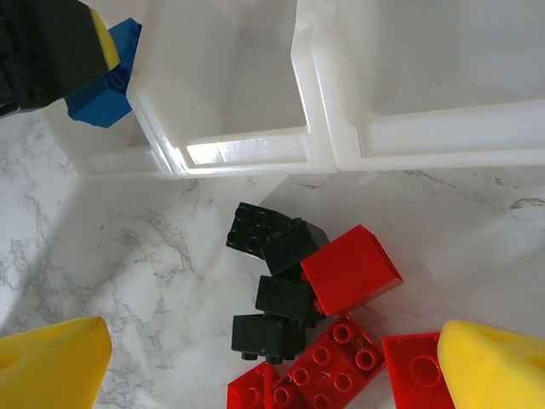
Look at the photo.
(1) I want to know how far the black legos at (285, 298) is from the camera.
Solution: Maybe 7.1 inches.
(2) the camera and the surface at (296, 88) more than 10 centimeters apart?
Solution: Yes.
